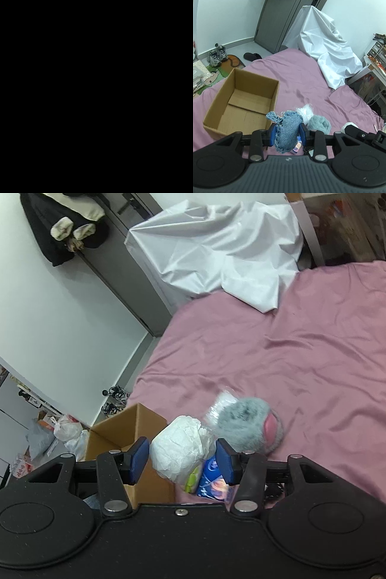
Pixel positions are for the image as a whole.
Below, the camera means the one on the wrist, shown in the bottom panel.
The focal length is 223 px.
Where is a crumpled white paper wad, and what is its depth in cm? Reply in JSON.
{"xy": [178, 451], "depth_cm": 12.6}
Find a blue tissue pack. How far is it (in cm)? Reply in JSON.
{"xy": [212, 478], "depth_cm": 29.4}
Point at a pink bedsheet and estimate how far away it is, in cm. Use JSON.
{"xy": [324, 356], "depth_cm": 30.6}
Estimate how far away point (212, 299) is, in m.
0.620
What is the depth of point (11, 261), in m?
0.907
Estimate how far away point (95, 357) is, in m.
1.449
